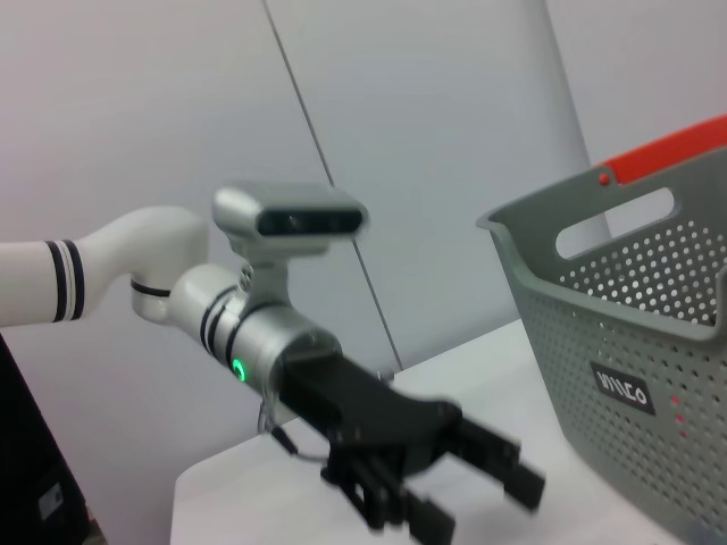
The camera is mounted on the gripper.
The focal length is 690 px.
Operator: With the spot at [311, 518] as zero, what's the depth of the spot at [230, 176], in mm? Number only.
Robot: 175
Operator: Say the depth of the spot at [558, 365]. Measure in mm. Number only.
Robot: 461
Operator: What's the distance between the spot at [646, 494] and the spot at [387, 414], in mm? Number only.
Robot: 161
